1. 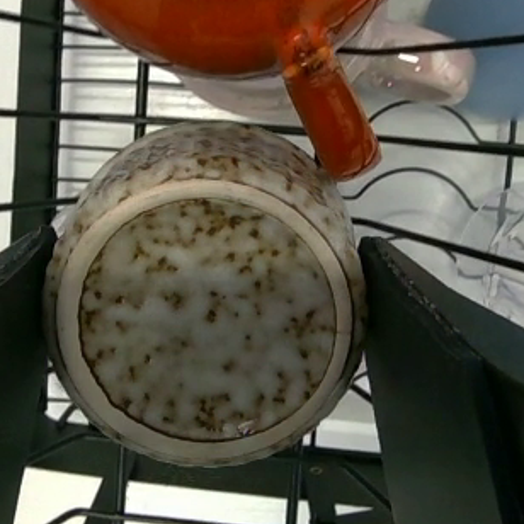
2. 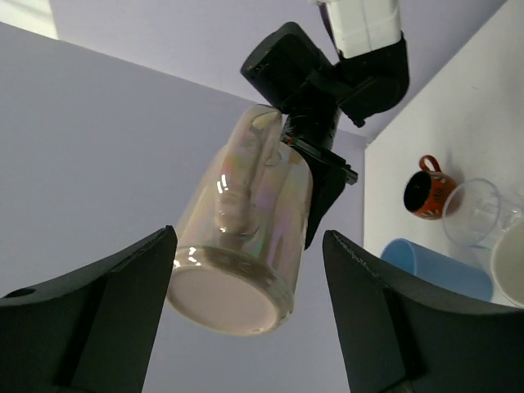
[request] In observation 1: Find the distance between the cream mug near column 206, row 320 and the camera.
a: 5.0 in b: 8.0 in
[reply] a
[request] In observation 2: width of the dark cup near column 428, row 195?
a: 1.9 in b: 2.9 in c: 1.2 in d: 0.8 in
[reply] b
